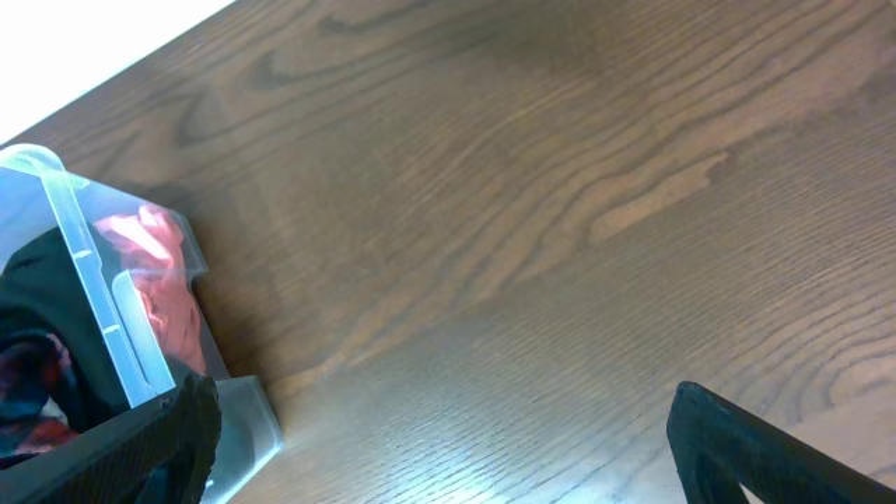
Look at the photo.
(1) Is the target, the dark cloth located at (45, 305), left or right of where the fingers are?
A: right B: left
Solution: B
(2) If we only count the gripper's forward direction, how far is the dark cloth located at (45, 305) from the fingertips?
A: 39.0 cm B: 4.8 cm C: 9.7 cm D: 19.5 cm
Solution: D
